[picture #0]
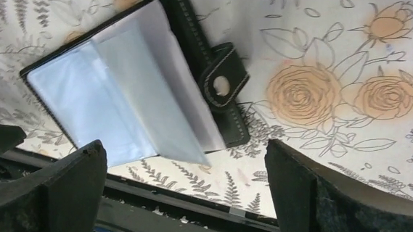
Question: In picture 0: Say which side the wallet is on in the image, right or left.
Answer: Left.

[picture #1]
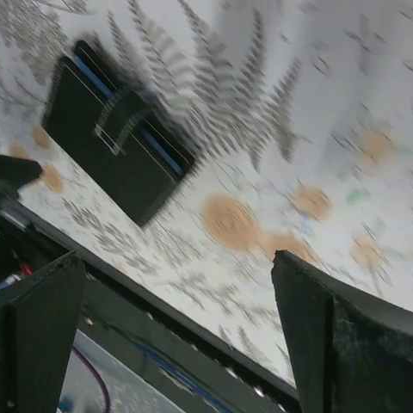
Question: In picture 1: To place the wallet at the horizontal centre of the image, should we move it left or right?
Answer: Right.

